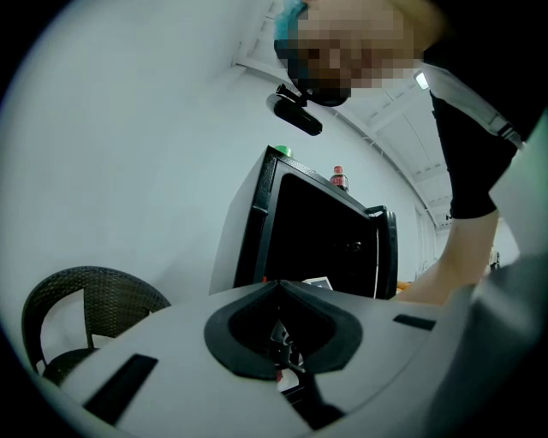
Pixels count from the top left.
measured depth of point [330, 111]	145.2 centimetres
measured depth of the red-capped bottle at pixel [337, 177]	38.3 centimetres
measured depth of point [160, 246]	55.1 centimetres
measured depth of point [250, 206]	16.0 centimetres
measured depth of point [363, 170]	140.6 centimetres
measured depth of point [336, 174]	41.1 centimetres
